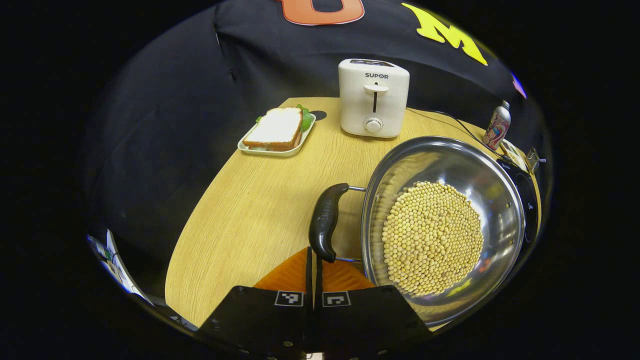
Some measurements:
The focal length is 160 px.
Estimate the camera's range to the white toaster near (373,97). Answer in centimeters. No need to be exact. Tell me briefly.
20 cm from the camera.

What's the distance from my viewpoint to the spot at pixel (260,224) (centimeters)? No need to be exact. Answer in a sentence.
It's about 19 cm away.

How much distance separates the camera from the small tray near (292,153) (centimeters)? No need to be exact. Tell me briefly.
26 cm.

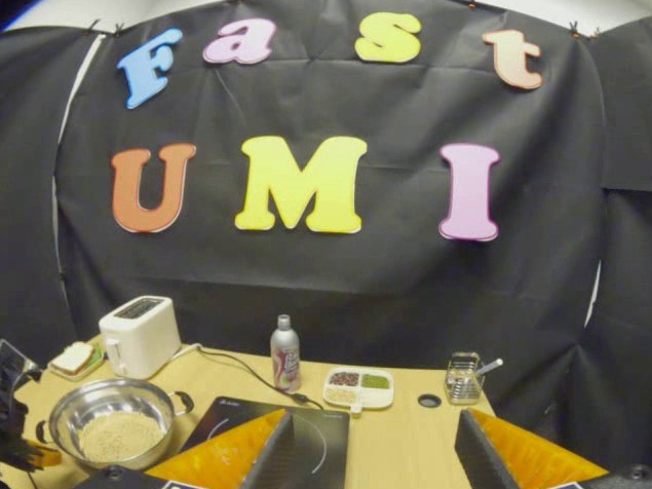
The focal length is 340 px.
Estimate the camera's range to the pot near (113,421). Answer in centimeters. No need to be exact. Tell me briefly.
46 cm from the camera.

What's the distance from my viewpoint to the spot at pixel (120,335) (centimeters)? No need to be exact. Answer in a sentence.
It's about 64 cm away.

How much distance separates the camera from the spot at pixel (516,343) (centimeters)? No need to be exact. Tell me briefly.
81 cm.

